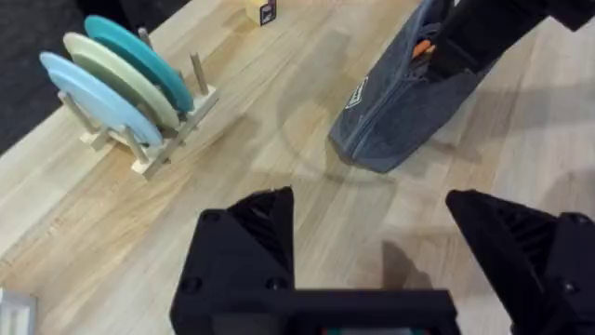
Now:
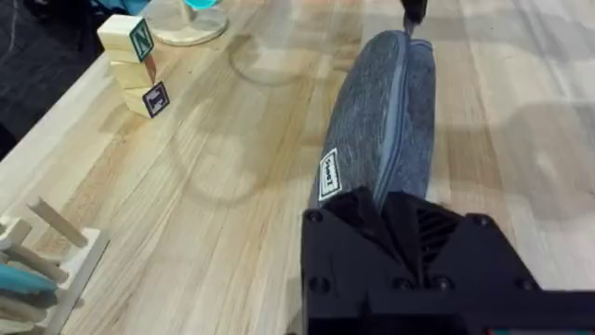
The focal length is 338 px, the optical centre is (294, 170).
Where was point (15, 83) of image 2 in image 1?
out of view
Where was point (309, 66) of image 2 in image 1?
[390, 18]
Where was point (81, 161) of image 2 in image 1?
[208, 43]
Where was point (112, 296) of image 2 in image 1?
[215, 130]
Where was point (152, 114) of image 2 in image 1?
[262, 23]
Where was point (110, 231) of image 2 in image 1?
[219, 93]
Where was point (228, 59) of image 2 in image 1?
out of view
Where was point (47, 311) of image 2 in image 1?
[181, 123]
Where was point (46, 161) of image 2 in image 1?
[185, 36]
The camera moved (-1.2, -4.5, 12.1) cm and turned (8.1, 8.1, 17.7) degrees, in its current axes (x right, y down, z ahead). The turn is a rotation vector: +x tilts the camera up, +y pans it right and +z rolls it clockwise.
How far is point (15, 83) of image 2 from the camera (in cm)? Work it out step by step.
Same point in image 1: out of view, so can't triangulate
Depth by eye: about 171.7 cm
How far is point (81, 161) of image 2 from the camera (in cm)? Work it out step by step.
Same point in image 1: (208, 43)
Lens distortion: small
With the camera's turn undone = (208, 43) rotated by (-8.1, -8.1, -17.7) degrees = (131, 129)
Disparity in x = 131 - 81 = 50 px
Pixels from centre = 131 - 294 = -163 px
Depth = (focal length * move right - pixels from centre * move ahead) / disparity = (338 * (-1.2) - (-163) * 12.1) / 50 = (-405.6 - (-1972.3)) / 50 = 1566.7 / 50 = 31.3 cm
